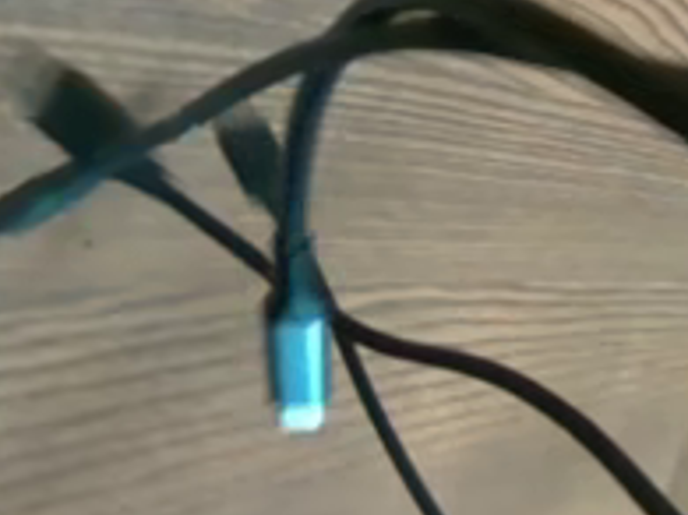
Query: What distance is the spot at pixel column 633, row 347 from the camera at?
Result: 0.681 meters
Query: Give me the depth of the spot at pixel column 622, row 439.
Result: 0.725 meters
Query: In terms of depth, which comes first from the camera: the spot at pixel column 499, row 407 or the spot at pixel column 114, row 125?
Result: the spot at pixel column 114, row 125
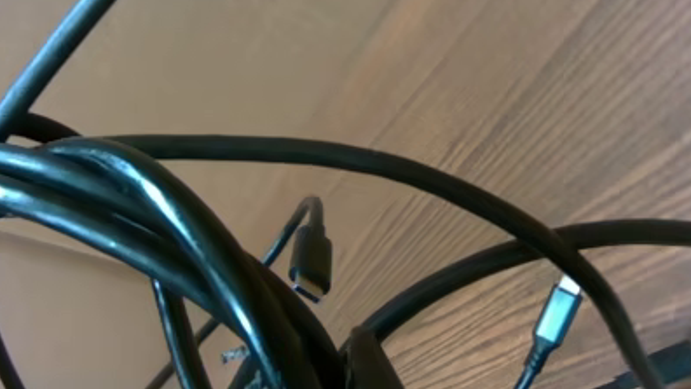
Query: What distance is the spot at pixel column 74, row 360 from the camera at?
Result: 0.991 meters
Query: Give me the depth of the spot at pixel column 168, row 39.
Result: 0.669 meters
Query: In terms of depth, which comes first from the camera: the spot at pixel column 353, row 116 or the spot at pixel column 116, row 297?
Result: the spot at pixel column 353, row 116
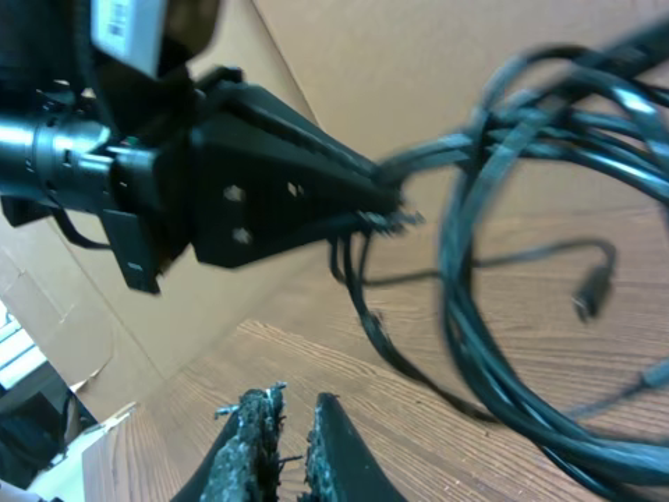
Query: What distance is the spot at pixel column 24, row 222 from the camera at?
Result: 0.226 meters
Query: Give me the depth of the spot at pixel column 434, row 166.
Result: 0.162 meters
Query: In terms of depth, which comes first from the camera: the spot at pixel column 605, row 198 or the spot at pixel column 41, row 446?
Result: the spot at pixel column 605, row 198
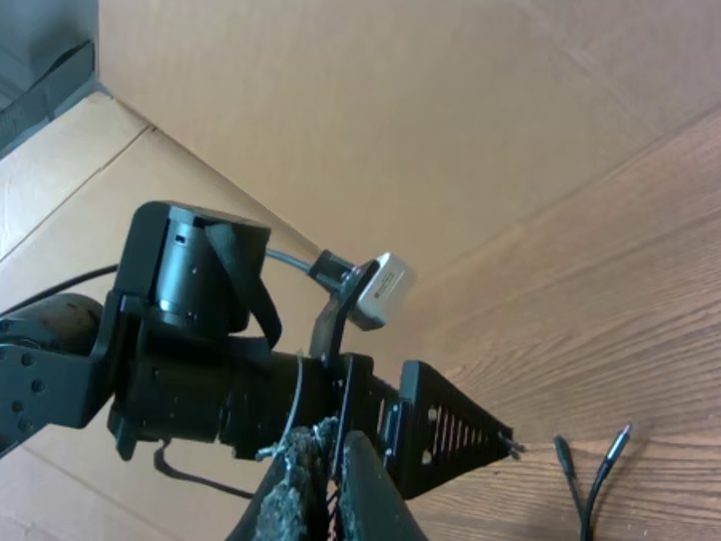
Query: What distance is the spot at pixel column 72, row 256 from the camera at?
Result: 0.939 meters
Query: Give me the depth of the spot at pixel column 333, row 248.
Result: 1.101 meters
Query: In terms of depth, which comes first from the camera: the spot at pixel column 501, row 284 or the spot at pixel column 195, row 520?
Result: the spot at pixel column 501, row 284
